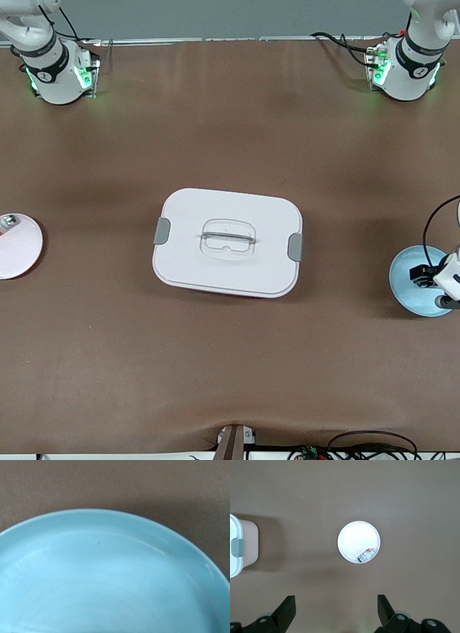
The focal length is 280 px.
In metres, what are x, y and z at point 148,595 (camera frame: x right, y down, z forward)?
(0.020, 0.029, 0.164)

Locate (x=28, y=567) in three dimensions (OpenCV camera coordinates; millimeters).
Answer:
(-49, 12, 155)

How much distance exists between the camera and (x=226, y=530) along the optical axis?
17.3 centimetres

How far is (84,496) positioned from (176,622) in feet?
0.30

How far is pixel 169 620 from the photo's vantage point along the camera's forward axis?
0.545 ft

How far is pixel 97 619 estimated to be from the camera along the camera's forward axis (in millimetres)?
163

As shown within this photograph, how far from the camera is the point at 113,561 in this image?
159mm

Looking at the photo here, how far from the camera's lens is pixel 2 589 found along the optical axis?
154mm

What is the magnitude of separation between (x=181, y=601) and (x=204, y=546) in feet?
0.12

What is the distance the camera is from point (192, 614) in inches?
6.53

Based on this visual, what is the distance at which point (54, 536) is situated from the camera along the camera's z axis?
15.2cm

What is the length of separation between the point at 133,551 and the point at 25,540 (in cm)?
6.1

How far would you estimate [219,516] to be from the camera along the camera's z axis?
172 millimetres

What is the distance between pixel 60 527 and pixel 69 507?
0.057ft

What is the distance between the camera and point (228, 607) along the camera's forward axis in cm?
16.0

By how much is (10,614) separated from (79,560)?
53mm

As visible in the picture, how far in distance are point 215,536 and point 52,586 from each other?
0.10m

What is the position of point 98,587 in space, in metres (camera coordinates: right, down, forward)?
(-0.010, 0.024, 0.161)
